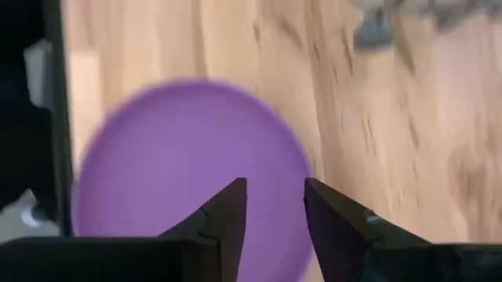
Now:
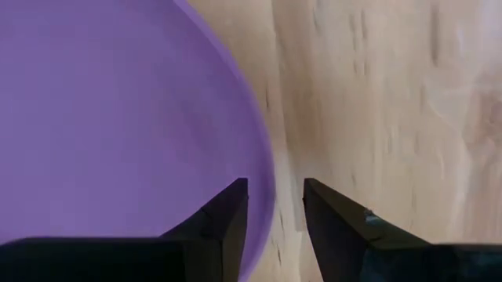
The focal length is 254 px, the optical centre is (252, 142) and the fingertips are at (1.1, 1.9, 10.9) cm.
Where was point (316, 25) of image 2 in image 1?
[342, 128]
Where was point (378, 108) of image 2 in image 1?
[386, 175]
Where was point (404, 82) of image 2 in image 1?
[400, 159]
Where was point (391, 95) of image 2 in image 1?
[393, 167]
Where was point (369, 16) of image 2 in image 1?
[372, 121]
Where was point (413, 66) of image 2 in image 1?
[404, 150]
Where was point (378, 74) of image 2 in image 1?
[382, 153]
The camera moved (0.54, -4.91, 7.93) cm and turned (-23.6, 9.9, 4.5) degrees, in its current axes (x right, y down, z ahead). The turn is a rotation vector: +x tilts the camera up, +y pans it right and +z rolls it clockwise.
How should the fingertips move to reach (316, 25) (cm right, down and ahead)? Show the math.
In image 1: (342, 128)
Lens distortion: small
Corrected for the turn = (342, 128) rotated by (23.6, -9.9, -4.5) degrees = (296, 11)
Disparity in x = 296 - 316 = -20 px
Pixels from centre = 296 - 252 = 44 px
Depth = (focal length * move right - pixels from centre * move ahead) / disparity = (254 * 0.54 - 44 * 7.93) / (-20) = (137.16 - 348.92) / (-20) = -211.76 / (-20) = 10.6 cm
Right of the camera = (x - centre x) * depth / focal length = (316 - 252) * 10.6 / 254 = 2.7 cm
Down from the camera = (y - centre y) * depth / focal length = (25 - 142) * 10.6 / 254 = -4.9 cm
Offset = (right, down, depth) - fingertips = (2.7, -4.9, 10.6) - (1.1, 1.9, 10.9) = (1.6, -6.8, -0.3) cm
Between the fingers? no
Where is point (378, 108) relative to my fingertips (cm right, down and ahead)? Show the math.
In image 1: (386, 175)
Lens distortion: small
Corrected for the turn = (386, 175) rotated by (23.6, -9.9, -4.5) degrees = (336, 61)
Disparity in y = 61 - 108 = -47 px
Pixels from centre = 61 - 142 = -81 px
Depth = (focal length * move down - pixels from centre * move ahead) / disparity = (254 * (-4.91) - (-81) * 7.93) / (-47) = (-1247.14 - (-642.33)) / (-47) = -604.81 / (-47) = 12.9 cm
Right of the camera = (x - centre x) * depth / focal length = (378 - 252) * 12.9 / 254 = 6.4 cm
Down from the camera = (y - centre y) * depth / focal length = (108 - 142) * 12.9 / 254 = -1.7 cm
Offset = (right, down, depth) - fingertips = (6.4, -1.7, 12.9) - (1.1, 1.9, 10.9) = (5.3, -3.6, 2.0) cm
Between the fingers? no
